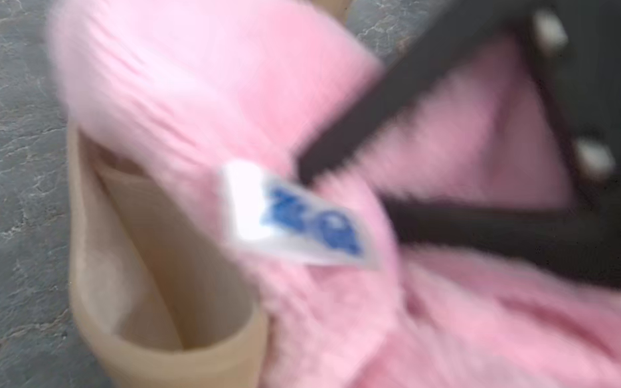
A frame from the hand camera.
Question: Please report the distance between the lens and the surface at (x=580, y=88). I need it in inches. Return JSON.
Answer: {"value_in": 3.3}

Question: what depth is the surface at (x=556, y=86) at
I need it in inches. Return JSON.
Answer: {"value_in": 3.4}

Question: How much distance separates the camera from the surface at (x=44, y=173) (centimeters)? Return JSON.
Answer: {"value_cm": 20.7}

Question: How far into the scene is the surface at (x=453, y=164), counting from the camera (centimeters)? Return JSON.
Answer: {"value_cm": 10.5}

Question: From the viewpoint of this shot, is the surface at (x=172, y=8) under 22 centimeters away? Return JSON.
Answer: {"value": true}

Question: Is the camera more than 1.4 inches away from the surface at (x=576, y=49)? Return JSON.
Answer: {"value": true}

